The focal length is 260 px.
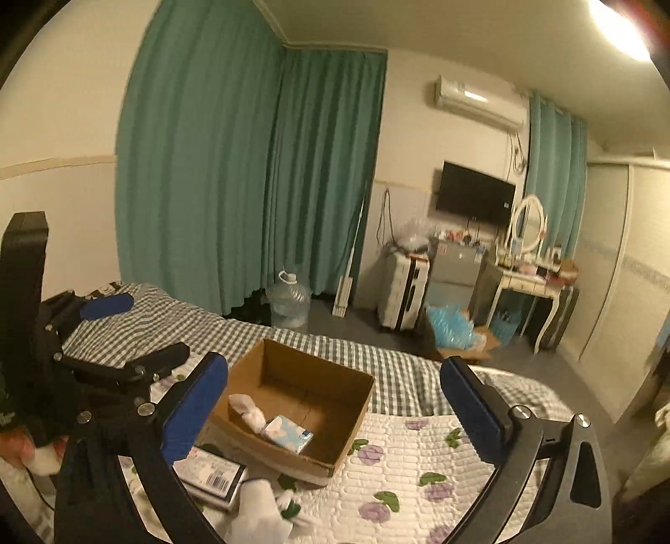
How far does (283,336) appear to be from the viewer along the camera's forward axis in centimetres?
65.5

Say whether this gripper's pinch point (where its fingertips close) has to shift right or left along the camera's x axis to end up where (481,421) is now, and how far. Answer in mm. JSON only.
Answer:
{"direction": "right", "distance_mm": 49}

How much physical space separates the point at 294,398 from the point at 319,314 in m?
1.73

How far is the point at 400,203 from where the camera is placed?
2036mm

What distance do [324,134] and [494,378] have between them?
84.21 inches

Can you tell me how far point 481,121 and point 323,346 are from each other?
89.78 inches

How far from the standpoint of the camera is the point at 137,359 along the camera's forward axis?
12.1cm

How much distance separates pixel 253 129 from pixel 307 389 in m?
1.84

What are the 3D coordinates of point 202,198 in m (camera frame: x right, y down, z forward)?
(-0.747, -0.470, 1.273)

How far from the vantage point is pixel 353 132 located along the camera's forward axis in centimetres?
193.6

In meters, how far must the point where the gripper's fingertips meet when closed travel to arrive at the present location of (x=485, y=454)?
0.09

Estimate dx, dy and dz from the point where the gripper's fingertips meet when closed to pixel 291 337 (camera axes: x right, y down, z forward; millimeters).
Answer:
(-113, 110, 525)

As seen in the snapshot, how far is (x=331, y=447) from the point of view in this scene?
0.38 metres

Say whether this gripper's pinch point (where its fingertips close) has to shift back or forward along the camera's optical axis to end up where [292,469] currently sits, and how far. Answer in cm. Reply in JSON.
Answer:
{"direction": "forward", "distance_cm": 16.0}

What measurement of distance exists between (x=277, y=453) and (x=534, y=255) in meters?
2.51

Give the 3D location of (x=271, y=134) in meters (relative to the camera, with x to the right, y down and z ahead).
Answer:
(-0.544, -1.272, 1.930)

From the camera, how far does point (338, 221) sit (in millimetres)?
2209

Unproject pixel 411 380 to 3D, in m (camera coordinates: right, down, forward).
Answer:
(0.177, 0.229, 0.550)

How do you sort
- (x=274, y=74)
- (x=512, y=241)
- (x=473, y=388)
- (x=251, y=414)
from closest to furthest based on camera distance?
(x=473, y=388)
(x=251, y=414)
(x=274, y=74)
(x=512, y=241)

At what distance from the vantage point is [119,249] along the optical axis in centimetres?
72.0

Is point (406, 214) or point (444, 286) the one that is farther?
point (406, 214)

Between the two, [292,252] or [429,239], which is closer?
[429,239]

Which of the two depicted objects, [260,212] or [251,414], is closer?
[251,414]

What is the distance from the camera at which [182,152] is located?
39.06 inches

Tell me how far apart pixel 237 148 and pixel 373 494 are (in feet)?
6.06

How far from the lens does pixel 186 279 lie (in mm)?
1266

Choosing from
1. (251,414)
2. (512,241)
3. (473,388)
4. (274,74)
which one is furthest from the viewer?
(512,241)
